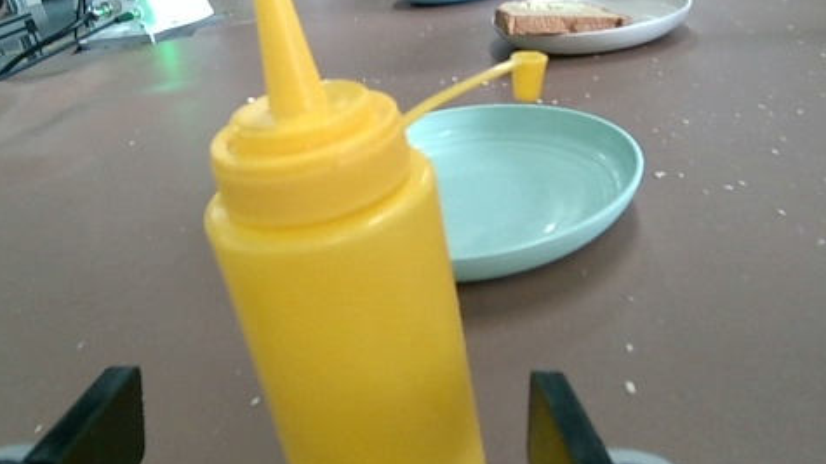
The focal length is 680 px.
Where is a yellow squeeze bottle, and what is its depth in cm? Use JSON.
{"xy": [322, 218], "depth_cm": 11.7}
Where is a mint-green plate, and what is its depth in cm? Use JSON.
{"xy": [534, 178], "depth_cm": 40.6}
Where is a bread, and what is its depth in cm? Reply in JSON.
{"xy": [550, 16], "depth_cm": 61.3}
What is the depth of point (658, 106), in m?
0.49
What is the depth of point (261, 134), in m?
0.12
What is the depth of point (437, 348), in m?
0.14
